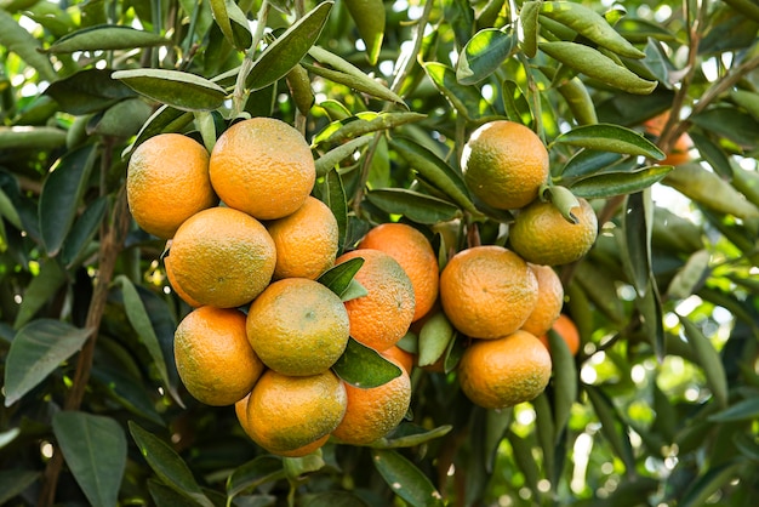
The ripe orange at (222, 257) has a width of six centimetres.
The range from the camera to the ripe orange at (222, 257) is eighty-two centimetres.
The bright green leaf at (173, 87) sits eighty-five centimetres from the camera.
